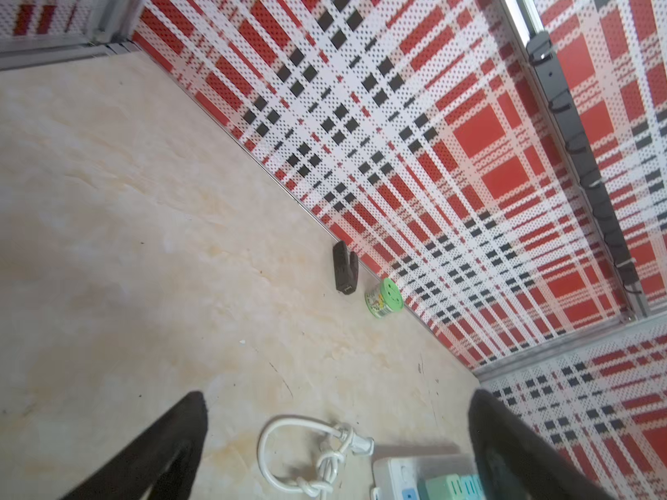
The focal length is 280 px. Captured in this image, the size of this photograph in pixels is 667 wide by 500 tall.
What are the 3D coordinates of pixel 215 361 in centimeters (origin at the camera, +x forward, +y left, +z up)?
(28.8, 11.9, -10.6)

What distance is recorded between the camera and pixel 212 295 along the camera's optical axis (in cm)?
32.3

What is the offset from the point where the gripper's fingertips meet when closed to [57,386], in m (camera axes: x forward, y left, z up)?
(0.104, 0.191, -0.038)

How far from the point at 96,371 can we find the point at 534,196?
732 millimetres

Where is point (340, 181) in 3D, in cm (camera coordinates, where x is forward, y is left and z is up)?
(61.2, -1.7, 13.9)

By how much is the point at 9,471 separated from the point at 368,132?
562 millimetres

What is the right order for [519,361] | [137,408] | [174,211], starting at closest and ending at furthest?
[137,408] → [174,211] → [519,361]

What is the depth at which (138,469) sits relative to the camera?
2.57 inches

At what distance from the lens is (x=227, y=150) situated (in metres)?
0.484

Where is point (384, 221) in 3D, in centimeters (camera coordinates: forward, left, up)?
(66.5, -12.3, 6.4)

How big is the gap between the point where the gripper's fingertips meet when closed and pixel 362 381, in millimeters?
385

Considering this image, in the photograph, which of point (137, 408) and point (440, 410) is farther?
point (440, 410)

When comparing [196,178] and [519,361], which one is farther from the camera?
[519,361]

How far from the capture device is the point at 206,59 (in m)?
0.483

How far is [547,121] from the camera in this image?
0.484m

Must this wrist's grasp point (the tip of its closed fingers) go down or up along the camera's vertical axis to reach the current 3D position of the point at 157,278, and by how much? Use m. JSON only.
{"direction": "up", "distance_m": 0.024}

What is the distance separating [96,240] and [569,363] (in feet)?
3.573

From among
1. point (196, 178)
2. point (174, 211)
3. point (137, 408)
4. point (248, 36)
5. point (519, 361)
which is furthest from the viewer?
point (519, 361)

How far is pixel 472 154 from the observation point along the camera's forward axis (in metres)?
0.546

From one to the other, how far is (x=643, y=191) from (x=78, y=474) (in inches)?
35.37

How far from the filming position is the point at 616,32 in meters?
0.410

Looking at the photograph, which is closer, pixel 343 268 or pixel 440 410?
pixel 343 268

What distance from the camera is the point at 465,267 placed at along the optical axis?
722mm

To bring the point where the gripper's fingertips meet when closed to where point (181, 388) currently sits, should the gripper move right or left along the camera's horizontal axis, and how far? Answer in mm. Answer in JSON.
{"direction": "left", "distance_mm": 135}

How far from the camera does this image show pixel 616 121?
480 millimetres

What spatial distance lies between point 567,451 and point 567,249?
0.477 metres

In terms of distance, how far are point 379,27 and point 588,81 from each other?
1.159 feet
